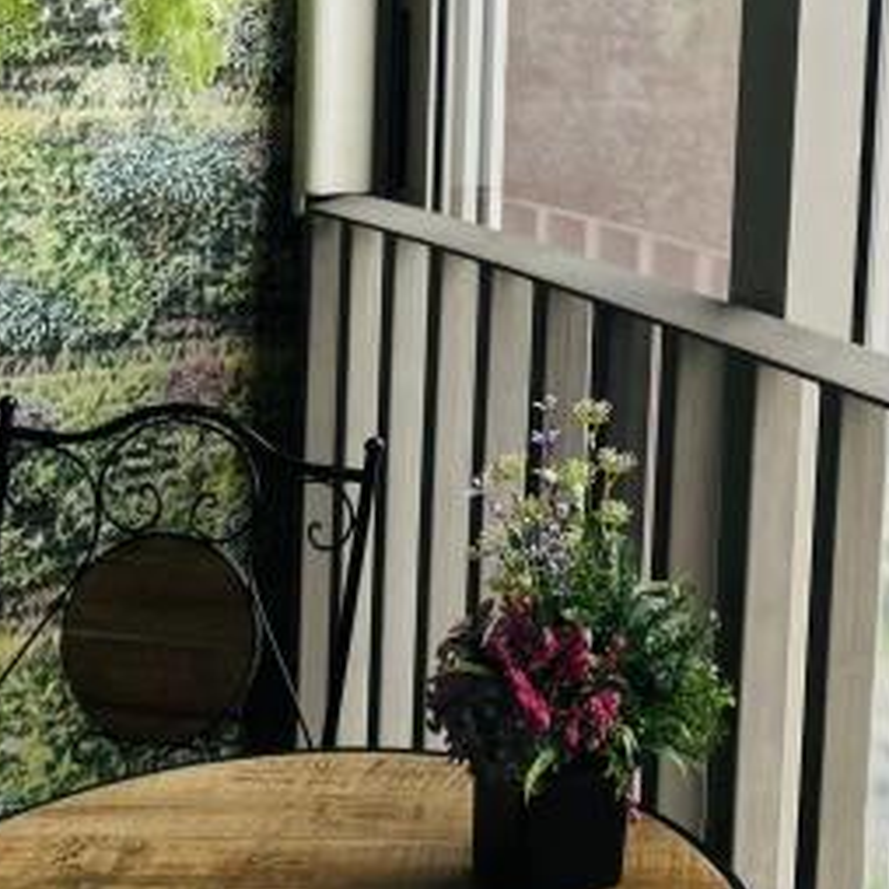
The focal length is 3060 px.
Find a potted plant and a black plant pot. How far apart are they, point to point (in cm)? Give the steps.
Potted plant: pixel (568, 670), depth ≈ 164.4 cm
Black plant pot: pixel (547, 838), depth ≈ 167.3 cm
Difference in the image plane ≈ 9.8 cm
Depth difference = 167.3 − 164.4 = 2.9 cm
Straight-line distance = √(difference in the image plane² + depth difference²) = √(9.8² + 2.9²) = 10.2 cm
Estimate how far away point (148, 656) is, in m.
2.14
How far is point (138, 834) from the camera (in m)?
1.76
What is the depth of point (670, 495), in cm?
205.9
